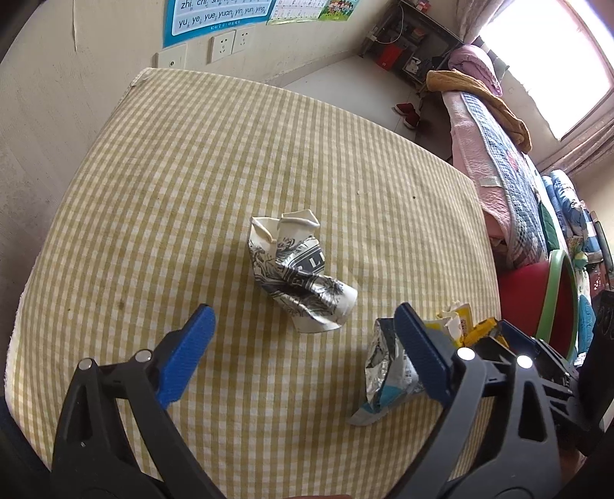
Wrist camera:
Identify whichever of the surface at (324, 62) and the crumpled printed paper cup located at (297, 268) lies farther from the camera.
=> The surface at (324, 62).
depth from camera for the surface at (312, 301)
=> About 0.135m.
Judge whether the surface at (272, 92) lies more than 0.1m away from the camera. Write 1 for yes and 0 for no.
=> 1
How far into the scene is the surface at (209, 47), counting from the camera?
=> About 0.425m.
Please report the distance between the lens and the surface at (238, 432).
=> About 0.114m.
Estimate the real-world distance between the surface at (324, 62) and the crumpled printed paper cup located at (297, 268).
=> About 1.537m.
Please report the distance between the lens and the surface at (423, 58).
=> About 1.508m.
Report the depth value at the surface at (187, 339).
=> About 0.082m.
